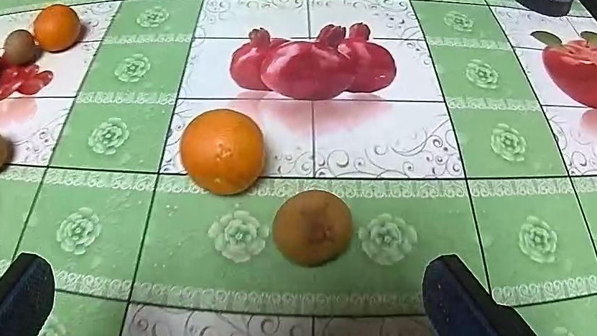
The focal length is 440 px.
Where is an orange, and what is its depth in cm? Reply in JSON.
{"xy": [223, 149], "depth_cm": 16.4}
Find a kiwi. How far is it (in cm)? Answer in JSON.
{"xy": [311, 224], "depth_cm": 15.0}
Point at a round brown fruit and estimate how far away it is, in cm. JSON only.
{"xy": [19, 48], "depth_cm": 24.4}
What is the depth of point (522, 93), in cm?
20.2
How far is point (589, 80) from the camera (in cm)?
20.4
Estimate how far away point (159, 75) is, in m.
0.24
